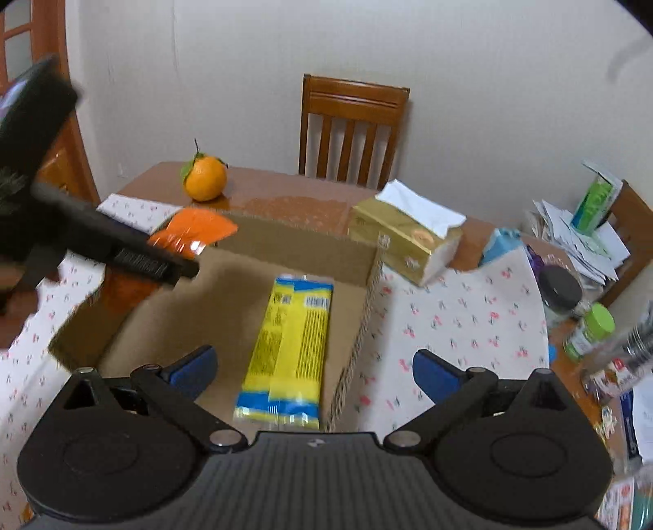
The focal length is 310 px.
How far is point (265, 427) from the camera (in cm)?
22.6
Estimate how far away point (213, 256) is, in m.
0.382
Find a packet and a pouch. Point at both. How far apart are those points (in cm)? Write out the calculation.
Packet: pixel (291, 347), depth ~ 27.2 cm
Pouch: pixel (192, 234), depth ~ 24.4 cm
Gap in the image plane ~ 13.0 cm
Depth gap = 27.2 - 24.4 = 2.8 cm
Straight-line distance = sqrt(gap in the image plane**2 + depth gap**2) = sqrt(13.0**2 + 2.8**2) = 13.3 cm
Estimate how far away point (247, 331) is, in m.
0.306
